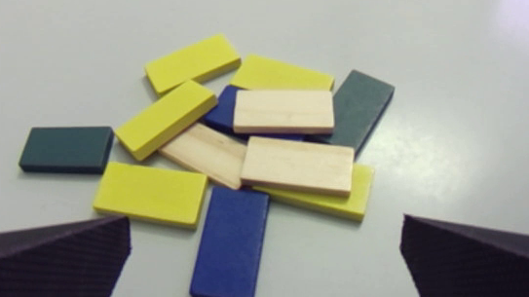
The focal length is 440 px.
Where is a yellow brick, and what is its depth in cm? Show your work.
Location: (188, 102)
Edge pixels: (126, 146), (207, 89)
Size in pixels = √((207 − 126)² + (146 − 89)²) = 99 px
Real size ≈ 4.1 cm
Depth = focal length × real size / size in pixels = 440 × 4.1 / 99 = 18.2 cm
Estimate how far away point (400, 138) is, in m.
0.18
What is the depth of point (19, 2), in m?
0.26
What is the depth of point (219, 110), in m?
0.18
